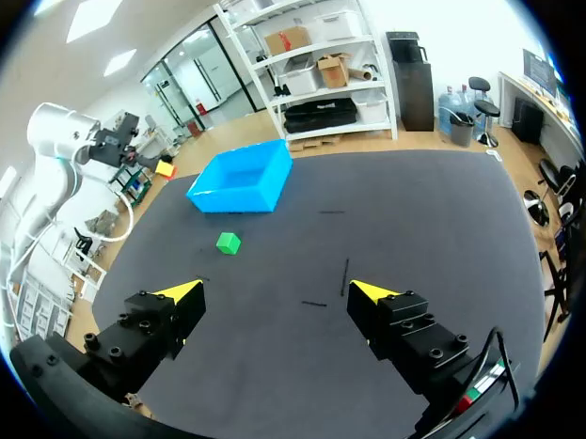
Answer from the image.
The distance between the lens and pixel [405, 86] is 1.2 m.
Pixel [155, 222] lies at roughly 0.6 m from the camera.
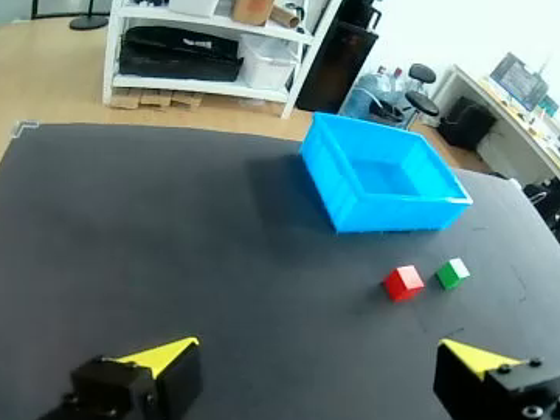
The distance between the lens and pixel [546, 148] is 1.9 m.
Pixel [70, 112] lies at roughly 1.4 m from the camera.
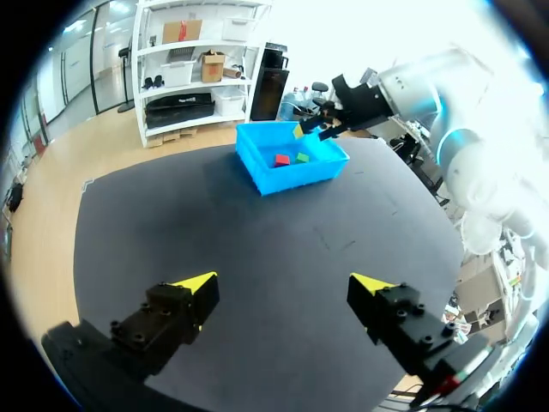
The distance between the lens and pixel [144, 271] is 0.2 m.
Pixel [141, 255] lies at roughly 0.2 m from the camera.
